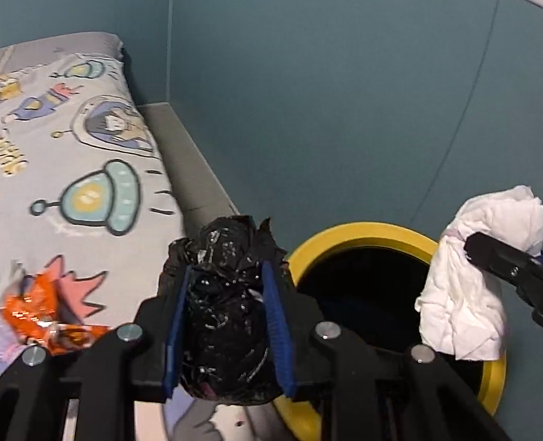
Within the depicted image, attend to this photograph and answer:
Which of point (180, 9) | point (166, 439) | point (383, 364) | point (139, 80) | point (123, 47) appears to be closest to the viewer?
point (383, 364)

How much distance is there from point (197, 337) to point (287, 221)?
2.452ft

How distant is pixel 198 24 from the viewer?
104.4 cm

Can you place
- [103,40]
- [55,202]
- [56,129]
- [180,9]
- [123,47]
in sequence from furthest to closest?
[123,47] → [180,9] → [103,40] → [56,129] → [55,202]

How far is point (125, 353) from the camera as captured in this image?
7.0 cm

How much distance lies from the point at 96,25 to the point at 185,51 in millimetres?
487

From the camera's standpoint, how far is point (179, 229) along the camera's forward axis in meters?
0.395

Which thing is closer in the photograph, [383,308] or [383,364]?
[383,364]

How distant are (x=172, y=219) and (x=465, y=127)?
42.0 centimetres

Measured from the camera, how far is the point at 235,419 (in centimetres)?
23.9

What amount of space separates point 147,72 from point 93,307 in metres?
1.528

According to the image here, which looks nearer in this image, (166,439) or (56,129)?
(166,439)

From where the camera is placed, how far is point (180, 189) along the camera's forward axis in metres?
1.160

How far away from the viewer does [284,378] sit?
75 millimetres

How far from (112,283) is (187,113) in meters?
1.225

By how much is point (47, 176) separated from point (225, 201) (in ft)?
2.516

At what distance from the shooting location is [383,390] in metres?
0.072

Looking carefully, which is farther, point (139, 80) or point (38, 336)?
point (139, 80)

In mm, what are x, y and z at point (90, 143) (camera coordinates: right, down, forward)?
(-314, -133, 479)

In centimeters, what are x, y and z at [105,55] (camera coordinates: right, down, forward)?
(-54.6, -55.6, 86.0)

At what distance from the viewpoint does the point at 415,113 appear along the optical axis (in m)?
0.432

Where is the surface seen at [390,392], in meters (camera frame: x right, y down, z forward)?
(0.033, 0.046, 0.072)

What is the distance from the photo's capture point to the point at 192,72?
1.209 metres
